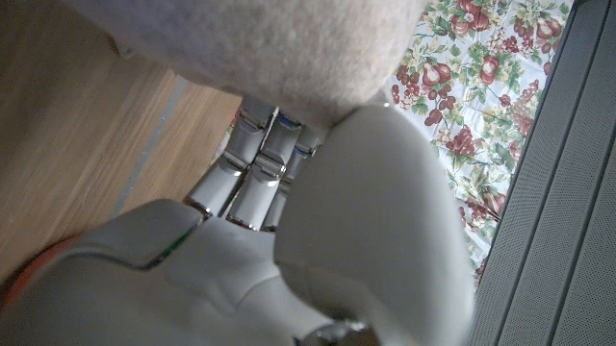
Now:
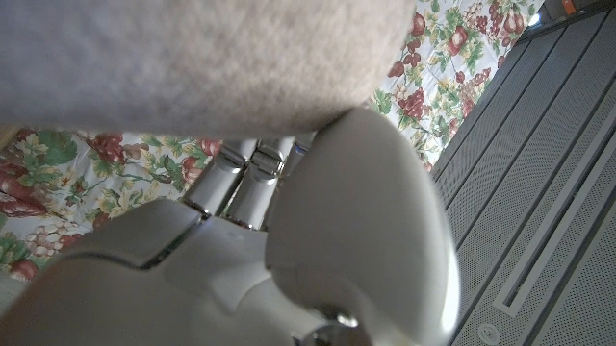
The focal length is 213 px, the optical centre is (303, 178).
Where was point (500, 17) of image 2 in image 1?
[529, 30]
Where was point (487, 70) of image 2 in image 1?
[534, 83]
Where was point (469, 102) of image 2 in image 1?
[524, 120]
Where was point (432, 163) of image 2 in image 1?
[504, 193]
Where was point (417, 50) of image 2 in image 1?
[449, 93]
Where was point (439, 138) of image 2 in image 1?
[503, 166]
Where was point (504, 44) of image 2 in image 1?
[545, 51]
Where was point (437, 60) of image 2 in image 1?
[473, 94]
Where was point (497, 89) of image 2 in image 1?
[553, 70]
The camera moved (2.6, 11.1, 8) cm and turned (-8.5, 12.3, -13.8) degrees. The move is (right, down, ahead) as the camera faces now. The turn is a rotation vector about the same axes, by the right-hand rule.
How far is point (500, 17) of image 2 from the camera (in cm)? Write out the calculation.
Same point in image 1: (529, 30)
Lens distortion: small, but non-square pixels can throw off triangulation
Depth ≈ 72.2 cm
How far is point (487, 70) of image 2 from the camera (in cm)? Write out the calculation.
Same point in image 1: (534, 83)
Lens distortion: small, but non-square pixels can throw off triangulation
Depth ≈ 72.2 cm
